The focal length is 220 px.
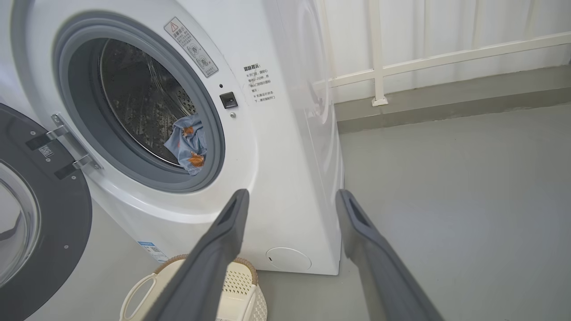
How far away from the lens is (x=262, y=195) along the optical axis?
1.247 ft

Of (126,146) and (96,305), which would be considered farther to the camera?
(96,305)

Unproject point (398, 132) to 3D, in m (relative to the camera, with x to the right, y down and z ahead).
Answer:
(0.477, -0.119, 0.905)

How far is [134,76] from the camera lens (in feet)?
1.93

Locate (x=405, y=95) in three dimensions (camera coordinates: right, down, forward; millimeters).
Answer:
(569, -304, 1008)

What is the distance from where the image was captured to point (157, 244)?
1.955ft

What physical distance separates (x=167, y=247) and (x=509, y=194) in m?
0.91

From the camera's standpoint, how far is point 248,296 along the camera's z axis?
1.237ft

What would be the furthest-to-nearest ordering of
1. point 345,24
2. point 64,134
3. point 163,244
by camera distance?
point 345,24 > point 163,244 > point 64,134

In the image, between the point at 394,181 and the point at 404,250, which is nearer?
the point at 404,250

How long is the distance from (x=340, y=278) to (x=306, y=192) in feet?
0.89

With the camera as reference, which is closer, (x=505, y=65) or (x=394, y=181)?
(x=394, y=181)

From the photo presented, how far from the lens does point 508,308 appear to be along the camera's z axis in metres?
0.35

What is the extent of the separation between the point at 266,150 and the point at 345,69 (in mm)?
816

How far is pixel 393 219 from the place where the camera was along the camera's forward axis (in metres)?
0.58

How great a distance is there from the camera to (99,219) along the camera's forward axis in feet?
3.33

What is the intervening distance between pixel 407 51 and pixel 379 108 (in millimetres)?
251

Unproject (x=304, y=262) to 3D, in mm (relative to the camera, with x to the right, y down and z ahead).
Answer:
(44, 224, 476)

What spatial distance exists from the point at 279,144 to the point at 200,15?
17.9cm

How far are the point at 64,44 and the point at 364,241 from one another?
48.0 centimetres

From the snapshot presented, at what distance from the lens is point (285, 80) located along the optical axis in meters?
0.26

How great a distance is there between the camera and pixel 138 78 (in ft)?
1.97

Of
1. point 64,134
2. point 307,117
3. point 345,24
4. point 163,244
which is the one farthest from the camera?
point 345,24
